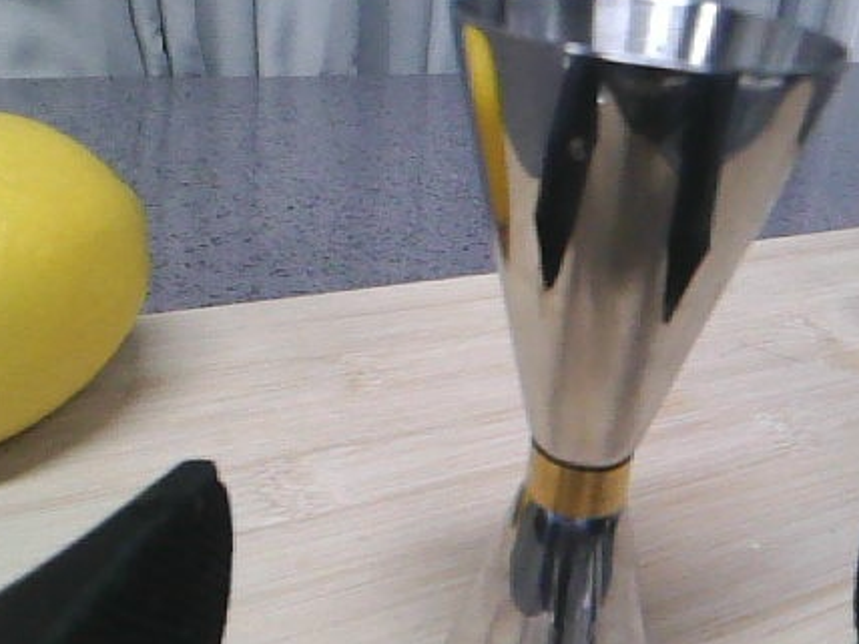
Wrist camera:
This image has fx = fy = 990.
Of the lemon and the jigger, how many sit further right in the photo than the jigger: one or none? none
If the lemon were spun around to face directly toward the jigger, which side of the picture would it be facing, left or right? right
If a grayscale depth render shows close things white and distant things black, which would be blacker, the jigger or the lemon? the lemon
